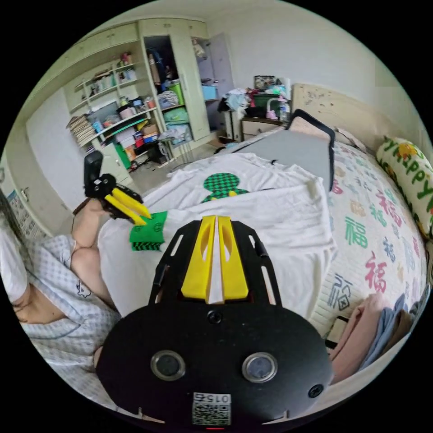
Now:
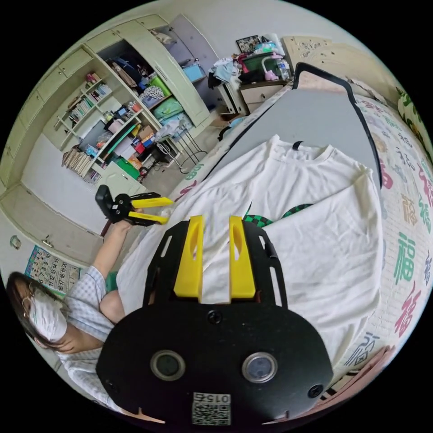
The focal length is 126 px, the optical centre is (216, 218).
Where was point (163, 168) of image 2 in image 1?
[153, 167]
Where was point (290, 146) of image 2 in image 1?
[269, 162]
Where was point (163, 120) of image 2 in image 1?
[169, 124]
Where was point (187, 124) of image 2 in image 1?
[188, 136]
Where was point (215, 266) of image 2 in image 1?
[211, 210]
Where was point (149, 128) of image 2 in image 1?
[154, 127]
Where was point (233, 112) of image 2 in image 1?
[230, 137]
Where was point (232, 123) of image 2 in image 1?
[227, 145]
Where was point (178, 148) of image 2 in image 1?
[174, 154]
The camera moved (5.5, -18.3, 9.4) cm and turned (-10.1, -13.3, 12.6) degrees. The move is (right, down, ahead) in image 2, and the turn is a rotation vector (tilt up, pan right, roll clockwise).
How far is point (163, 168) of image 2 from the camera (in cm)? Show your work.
Same point in image 1: (153, 167)
Lens distortion: too large to triangulate
Depth by eye: about 196.6 cm
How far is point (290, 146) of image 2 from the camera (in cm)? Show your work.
Same point in image 1: (269, 162)
Lens distortion: too large to triangulate
Depth by eye: about 30.5 cm
